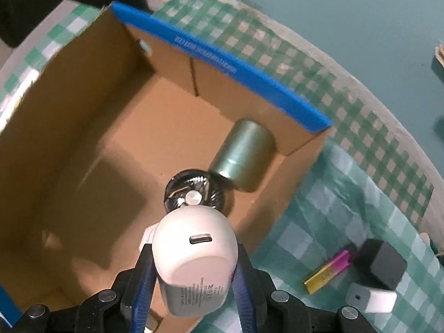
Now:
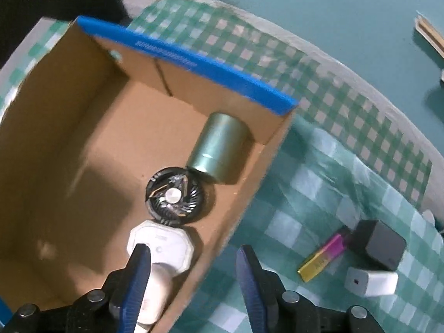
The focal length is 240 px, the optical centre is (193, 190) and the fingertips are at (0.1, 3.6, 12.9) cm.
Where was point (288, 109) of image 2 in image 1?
[322, 128]
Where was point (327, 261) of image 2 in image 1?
[332, 275]
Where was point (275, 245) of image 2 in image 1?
[285, 256]
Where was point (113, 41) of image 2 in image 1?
[148, 33]
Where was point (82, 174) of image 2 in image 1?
[96, 167]
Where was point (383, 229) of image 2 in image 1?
[388, 249]
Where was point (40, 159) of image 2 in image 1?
[53, 147]
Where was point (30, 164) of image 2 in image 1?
[42, 152]
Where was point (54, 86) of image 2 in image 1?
[78, 72]
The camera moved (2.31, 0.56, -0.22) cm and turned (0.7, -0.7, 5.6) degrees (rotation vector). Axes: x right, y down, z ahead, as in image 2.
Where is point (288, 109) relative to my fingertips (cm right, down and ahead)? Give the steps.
In image 1: (322, 128)
Lens distortion: too large to triangulate
Estimated depth ≈ 15.7 cm
Right of the camera ≈ 6.9 cm
Down from the camera ≈ -5.9 cm
From the fingertips = (right, down, depth) - fingertips = (6.9, -5.9, 15.7) - (0.1, 3.6, 12.9) = (6.8, -9.5, 2.8) cm
Would closing now pinch that exact spot? no
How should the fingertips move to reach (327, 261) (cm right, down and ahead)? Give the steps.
In image 1: (332, 275)
Lens distortion: too large to triangulate
Estimated depth ≈ 23.2 cm
Right of the camera ≈ 15.1 cm
Down from the camera ≈ 8.0 cm
From the fingertips = (right, down, depth) - fingertips = (15.1, 8.0, 23.2) - (0.1, 3.6, 12.9) = (15.0, 4.4, 10.3) cm
Would closing now pinch that exact spot? no
